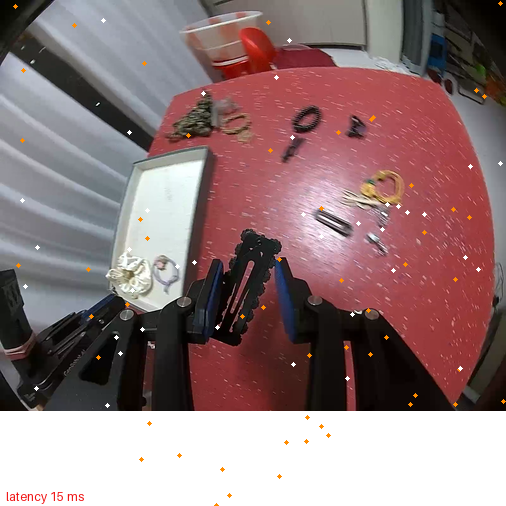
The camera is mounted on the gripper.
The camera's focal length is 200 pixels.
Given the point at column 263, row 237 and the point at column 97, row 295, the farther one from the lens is the point at column 97, row 295.
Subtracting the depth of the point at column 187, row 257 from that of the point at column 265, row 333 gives -3.7 cm.
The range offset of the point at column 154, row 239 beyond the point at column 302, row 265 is 9.4 cm.
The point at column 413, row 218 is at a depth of 19.7 cm.
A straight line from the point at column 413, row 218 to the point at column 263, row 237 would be 23.2 cm long.
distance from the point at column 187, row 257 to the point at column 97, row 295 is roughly 52.2 cm
